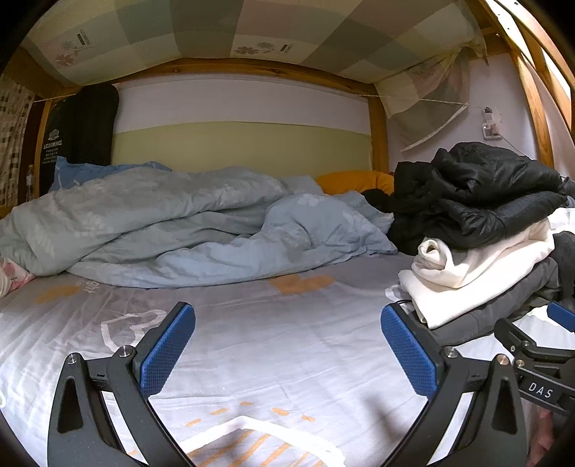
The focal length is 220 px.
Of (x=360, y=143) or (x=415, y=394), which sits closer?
(x=415, y=394)

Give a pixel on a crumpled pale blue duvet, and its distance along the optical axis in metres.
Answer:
(173, 223), 0.544 metres

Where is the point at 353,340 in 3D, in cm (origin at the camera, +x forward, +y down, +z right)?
(24.5, 12.4, 8.3)

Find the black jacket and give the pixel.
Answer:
(485,190)

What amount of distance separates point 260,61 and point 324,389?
1.24m

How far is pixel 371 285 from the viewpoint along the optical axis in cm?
40.8

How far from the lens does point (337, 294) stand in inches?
15.09

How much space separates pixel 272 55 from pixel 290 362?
1.12 metres

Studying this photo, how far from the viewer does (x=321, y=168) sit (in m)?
1.12

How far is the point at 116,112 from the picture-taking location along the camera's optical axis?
70.5 centimetres

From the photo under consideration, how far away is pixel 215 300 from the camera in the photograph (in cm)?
37.0

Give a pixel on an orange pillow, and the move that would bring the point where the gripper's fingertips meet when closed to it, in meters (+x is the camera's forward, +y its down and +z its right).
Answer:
(356, 181), offset (0.842, -0.304, 0.326)

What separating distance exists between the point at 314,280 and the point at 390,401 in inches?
12.68

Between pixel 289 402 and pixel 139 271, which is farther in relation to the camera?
pixel 139 271

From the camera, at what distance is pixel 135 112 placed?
2.445 feet

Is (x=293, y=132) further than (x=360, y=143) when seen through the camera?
No

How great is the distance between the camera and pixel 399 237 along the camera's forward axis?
610 mm

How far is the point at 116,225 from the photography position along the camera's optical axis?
452 mm

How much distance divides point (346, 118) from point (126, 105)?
120.6 cm

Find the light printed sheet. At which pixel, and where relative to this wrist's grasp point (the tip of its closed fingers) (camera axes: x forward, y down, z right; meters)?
(273,345), offset (0.115, 0.093, -0.015)

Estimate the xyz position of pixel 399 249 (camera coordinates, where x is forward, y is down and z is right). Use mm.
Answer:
(611, 30, 345)

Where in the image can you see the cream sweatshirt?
[478, 273]
